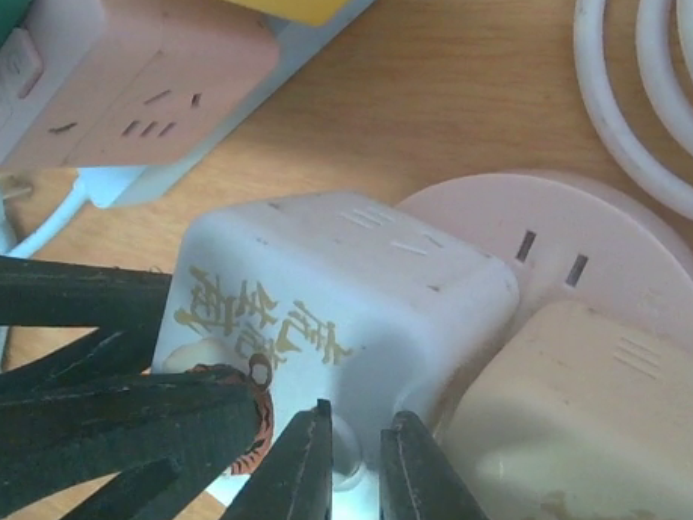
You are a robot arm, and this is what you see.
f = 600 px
**Estimate how far from the lens pixel (x=46, y=271) is. Answer in millimeters.**
Approx. 111 millimeters

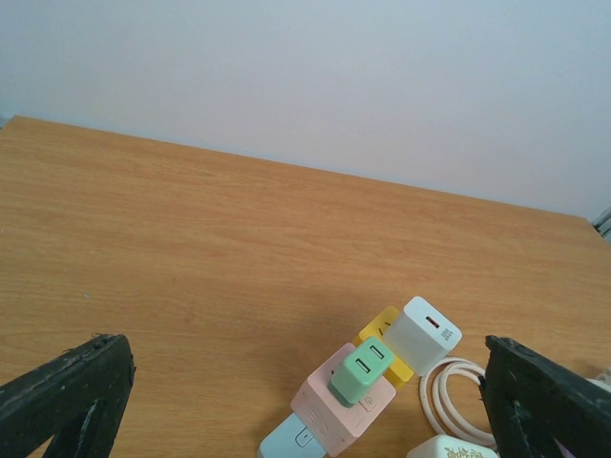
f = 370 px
**Estimate how far from the lens pixel (x=190, y=59) is. Answer in millimeters.**
Approx. 529 millimeters

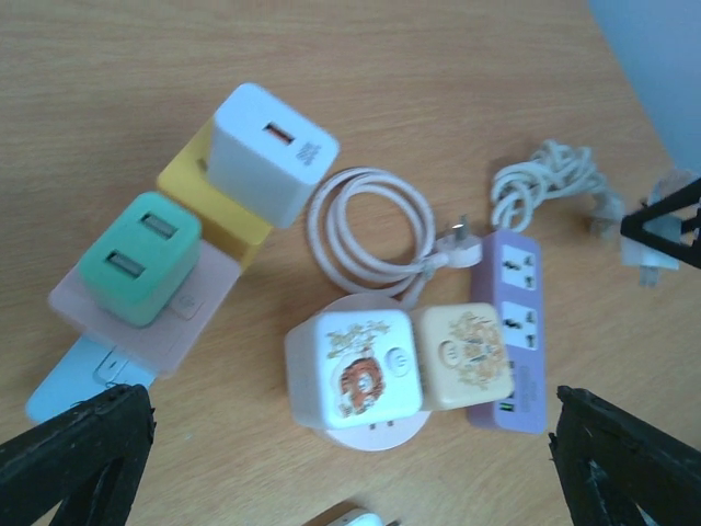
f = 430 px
**Estimate how far from the lens pixel (x=294, y=82) is. Answer in millimeters.**
Approx. 362 millimeters

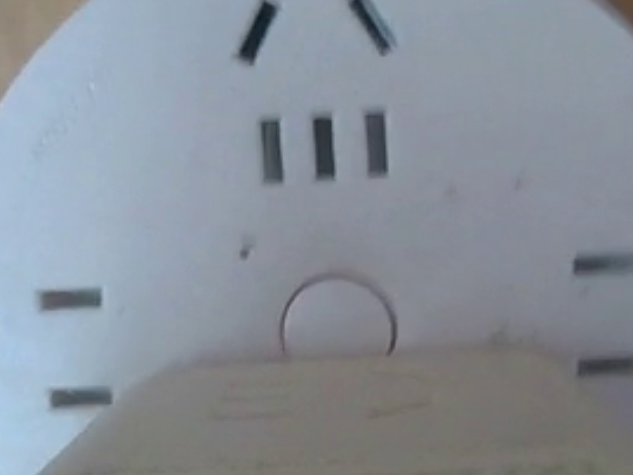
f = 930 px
**Estimate how far from the lens pixel (x=523, y=19) is. Answer in millimeters.**
Approx. 110 millimeters

